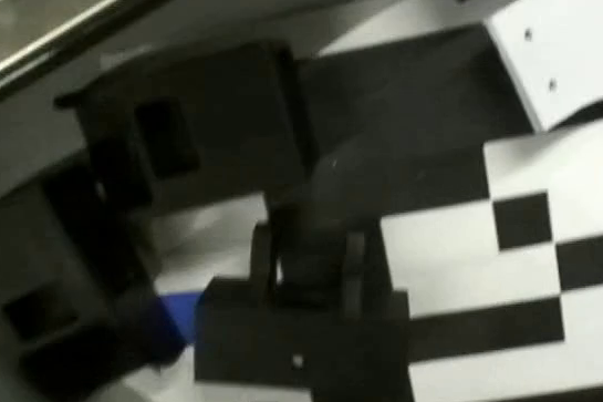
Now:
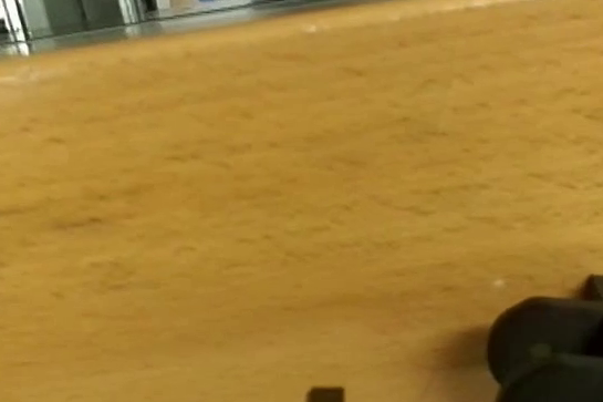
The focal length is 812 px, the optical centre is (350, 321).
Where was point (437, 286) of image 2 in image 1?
out of view
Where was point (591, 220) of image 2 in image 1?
out of view
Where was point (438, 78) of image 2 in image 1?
out of view
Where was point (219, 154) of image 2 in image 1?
out of view
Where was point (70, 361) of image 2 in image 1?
out of view
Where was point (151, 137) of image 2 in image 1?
out of view
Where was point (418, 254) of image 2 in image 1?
out of view
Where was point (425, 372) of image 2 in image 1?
out of view
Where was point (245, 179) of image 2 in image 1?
out of view
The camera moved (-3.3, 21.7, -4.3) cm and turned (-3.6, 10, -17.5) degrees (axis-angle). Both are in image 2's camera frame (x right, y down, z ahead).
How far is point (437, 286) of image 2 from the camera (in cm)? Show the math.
In image 1: out of view, so can't triangulate
Estimated depth: about 20.5 cm
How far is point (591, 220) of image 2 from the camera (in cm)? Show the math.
In image 1: out of view, so can't triangulate
Estimated depth: about 19.9 cm
